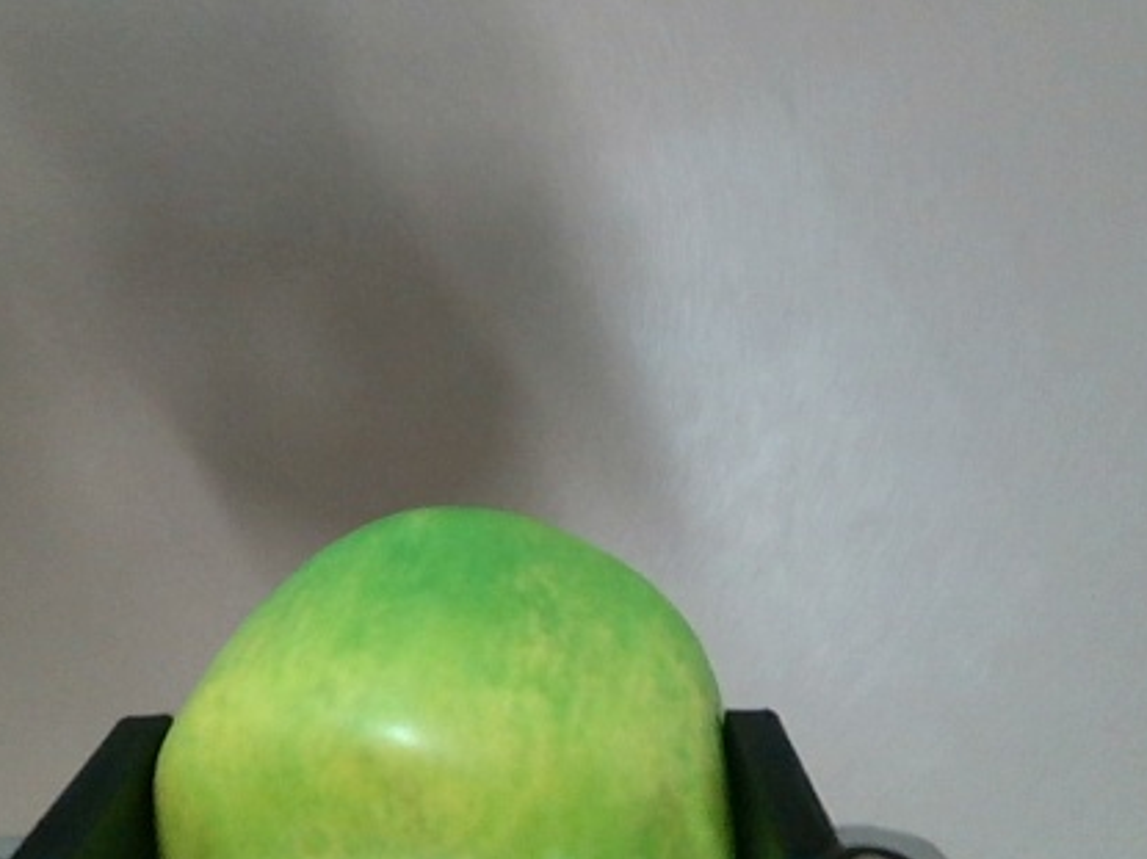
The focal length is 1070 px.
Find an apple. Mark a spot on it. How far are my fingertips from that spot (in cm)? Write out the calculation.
Where the fingertips would meet: at (450, 744), depth ≈ 16.4 cm
Apple: at (443, 799), depth ≈ 11.8 cm
Ahead = object depth - fingertip depth = 11.8 - 16.4 = -4.6 cm
Right of the fingertips ≈ 0.2 cm
Down from the fingertips ≈ -1.0 cm
Total distance = √(ahead² + right² + down²) = √((-4.6)² + 0.2² + (-1.0)²) = 4.7 cm
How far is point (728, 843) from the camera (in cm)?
13.4
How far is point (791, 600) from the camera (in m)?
0.266
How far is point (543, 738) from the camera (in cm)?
12.2
